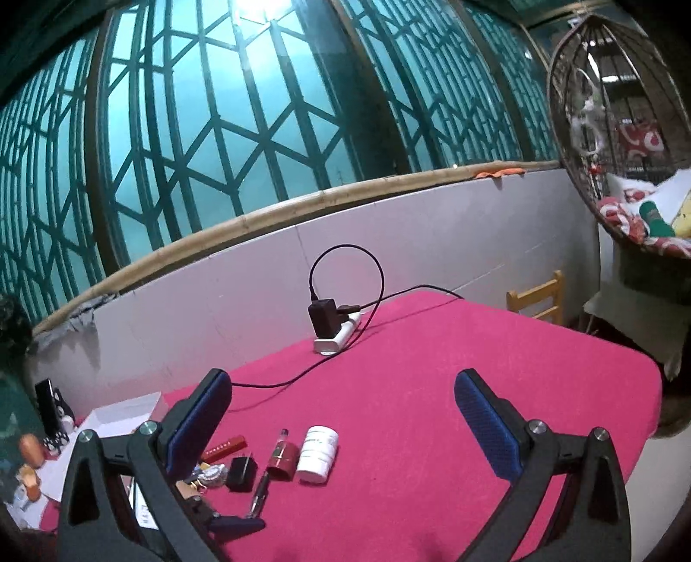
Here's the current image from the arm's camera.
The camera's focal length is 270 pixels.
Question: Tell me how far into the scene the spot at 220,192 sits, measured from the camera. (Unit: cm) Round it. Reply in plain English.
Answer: The picture puts the spot at 220,192 at a depth of 68 cm.

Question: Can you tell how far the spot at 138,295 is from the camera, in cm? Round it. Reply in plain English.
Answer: The camera is separated from the spot at 138,295 by 45 cm.

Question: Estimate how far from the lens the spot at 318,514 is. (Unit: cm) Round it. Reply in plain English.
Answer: The camera sees the spot at 318,514 at a depth of 19 cm.

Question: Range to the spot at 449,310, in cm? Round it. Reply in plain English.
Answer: The camera sees the spot at 449,310 at a depth of 50 cm.

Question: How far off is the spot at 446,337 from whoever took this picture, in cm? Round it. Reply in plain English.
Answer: The z-distance from the camera to the spot at 446,337 is 42 cm.

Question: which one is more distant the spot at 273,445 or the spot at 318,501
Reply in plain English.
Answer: Of the spot at 273,445 and the spot at 318,501, the more remote from the camera is the spot at 273,445.

